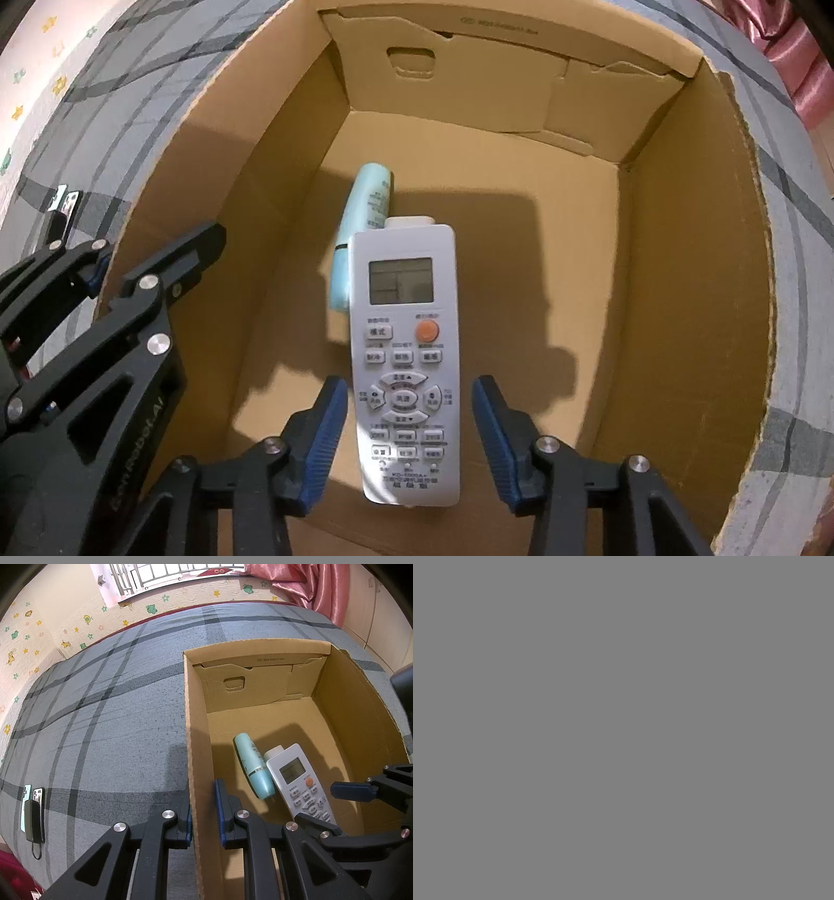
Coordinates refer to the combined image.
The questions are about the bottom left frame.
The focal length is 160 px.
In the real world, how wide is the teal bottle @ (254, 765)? 28 mm
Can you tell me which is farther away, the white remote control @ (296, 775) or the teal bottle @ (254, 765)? The teal bottle
